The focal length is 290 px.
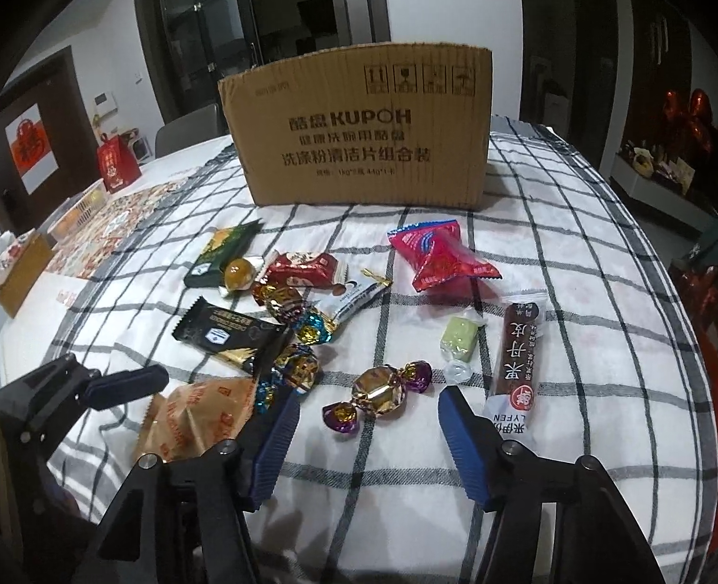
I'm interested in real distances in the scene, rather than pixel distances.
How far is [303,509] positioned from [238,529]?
0.265 feet

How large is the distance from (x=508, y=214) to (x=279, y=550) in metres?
0.307

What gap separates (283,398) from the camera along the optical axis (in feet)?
0.334

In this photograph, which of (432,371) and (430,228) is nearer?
(432,371)

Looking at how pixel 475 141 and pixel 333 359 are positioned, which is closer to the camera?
pixel 333 359

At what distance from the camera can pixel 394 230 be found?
0.221 m

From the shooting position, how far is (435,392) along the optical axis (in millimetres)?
141

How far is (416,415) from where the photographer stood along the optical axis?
0.134m

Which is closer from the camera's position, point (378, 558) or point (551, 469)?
point (551, 469)

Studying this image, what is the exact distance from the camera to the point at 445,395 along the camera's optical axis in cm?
10.8

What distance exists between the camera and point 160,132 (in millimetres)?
773

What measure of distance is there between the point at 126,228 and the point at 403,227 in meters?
0.486

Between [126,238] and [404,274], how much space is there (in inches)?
17.30

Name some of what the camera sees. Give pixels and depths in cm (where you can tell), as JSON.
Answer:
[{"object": "brown fruit bar", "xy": [519, 355], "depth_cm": 13.0}, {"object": "patterned mat", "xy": [112, 224]}, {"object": "red gift bag", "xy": [115, 161]}, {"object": "red-pink packet", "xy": [440, 257], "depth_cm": 17.2}, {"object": "small brown box", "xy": [21, 271]}]

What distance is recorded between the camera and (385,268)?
0.207m

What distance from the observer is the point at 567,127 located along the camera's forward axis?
2.244 meters

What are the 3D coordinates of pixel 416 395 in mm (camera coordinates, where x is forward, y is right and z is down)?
(141, 30, 54)

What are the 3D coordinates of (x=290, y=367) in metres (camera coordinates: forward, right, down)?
(0.142, -0.036, 0.038)
